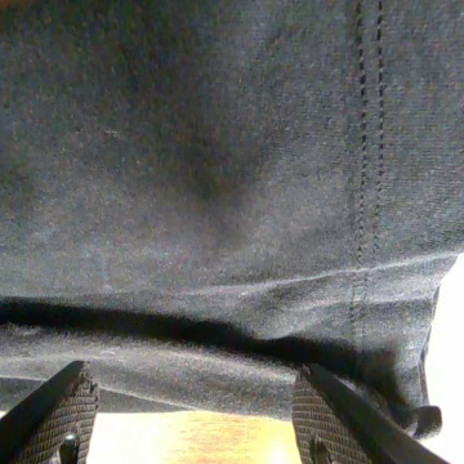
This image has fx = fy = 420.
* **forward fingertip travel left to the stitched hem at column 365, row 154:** 2cm.
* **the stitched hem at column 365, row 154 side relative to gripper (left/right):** Right.
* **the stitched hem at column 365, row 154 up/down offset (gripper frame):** Up: 5cm.
